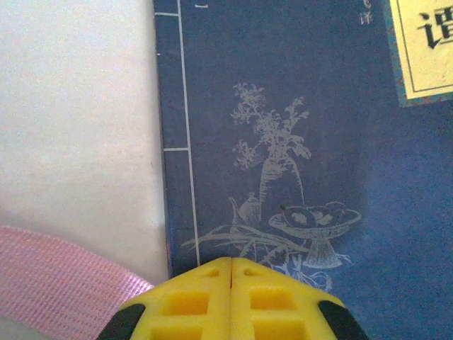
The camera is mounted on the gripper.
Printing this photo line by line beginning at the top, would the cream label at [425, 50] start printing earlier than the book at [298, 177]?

Yes

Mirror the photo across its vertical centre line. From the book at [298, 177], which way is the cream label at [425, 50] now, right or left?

Left

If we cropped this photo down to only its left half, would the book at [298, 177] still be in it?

No

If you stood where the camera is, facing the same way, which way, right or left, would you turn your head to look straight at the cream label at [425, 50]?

Right

